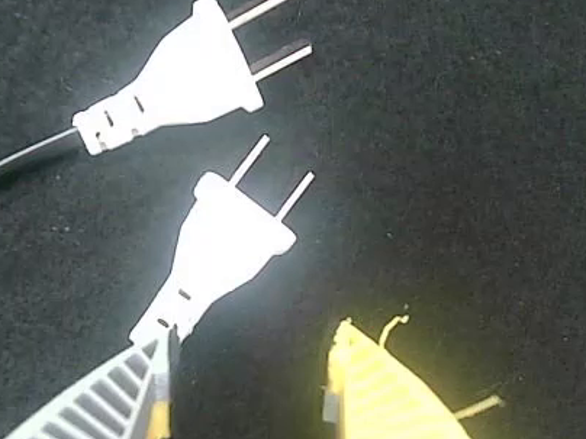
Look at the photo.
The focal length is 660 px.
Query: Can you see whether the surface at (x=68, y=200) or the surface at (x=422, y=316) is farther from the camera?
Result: surface at (x=422, y=316)
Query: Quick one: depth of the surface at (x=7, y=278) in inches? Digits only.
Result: 5.3
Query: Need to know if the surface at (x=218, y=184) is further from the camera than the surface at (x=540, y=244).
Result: no
